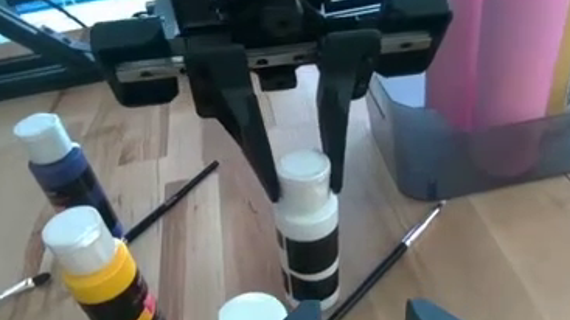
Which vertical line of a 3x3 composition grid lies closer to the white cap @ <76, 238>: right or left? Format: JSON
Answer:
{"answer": "left"}
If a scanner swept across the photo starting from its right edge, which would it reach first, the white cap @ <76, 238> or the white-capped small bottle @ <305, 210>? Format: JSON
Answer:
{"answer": "the white-capped small bottle"}
